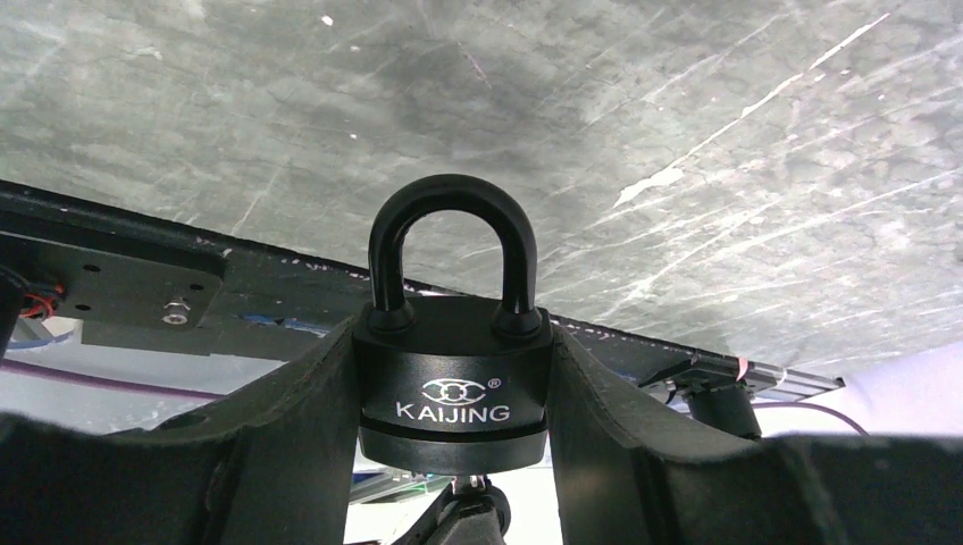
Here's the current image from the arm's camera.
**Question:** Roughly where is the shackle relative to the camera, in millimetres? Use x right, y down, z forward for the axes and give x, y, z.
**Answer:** -9, -19, 114

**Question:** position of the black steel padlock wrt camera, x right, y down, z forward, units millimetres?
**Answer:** -7, 19, 123

